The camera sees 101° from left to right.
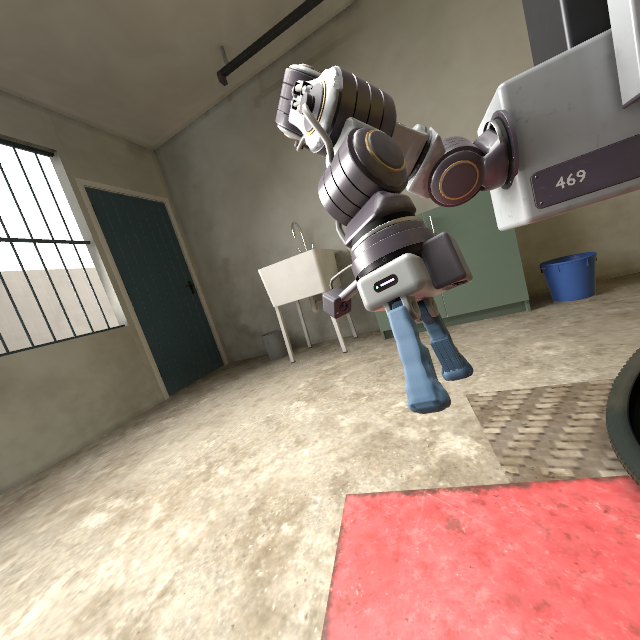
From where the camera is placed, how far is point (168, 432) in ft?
5.329

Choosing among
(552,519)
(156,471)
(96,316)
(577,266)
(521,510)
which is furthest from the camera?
(96,316)

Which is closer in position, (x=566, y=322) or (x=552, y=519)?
(x=552, y=519)

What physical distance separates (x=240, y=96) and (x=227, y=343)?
257.8 centimetres

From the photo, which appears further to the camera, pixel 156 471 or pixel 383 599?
pixel 156 471

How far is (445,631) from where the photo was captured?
16.43 inches

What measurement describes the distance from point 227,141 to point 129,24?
98.9cm

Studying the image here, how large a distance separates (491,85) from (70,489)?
3569mm

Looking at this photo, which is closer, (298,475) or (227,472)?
(298,475)

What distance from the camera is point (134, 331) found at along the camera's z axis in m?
2.341

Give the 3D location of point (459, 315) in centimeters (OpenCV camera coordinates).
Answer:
(102.7, -3.3, 193.3)

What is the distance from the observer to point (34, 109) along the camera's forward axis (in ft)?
6.729

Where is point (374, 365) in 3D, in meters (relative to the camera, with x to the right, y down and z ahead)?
(0.345, 0.288, 1.660)

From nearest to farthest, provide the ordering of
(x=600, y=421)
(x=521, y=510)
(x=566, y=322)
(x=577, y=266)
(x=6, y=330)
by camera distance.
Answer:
(x=521, y=510), (x=600, y=421), (x=566, y=322), (x=577, y=266), (x=6, y=330)

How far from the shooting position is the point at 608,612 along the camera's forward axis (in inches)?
15.16

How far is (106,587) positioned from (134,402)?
5.973 ft

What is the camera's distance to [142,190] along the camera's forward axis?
2.743 metres

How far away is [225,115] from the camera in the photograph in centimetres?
261.2

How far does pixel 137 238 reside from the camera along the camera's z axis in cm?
258.7

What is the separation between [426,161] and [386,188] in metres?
0.287

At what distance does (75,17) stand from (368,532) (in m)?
3.043

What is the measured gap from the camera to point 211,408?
1.815 m

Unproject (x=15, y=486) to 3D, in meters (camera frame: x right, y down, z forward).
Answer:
(-1.779, 0.973, 1.534)
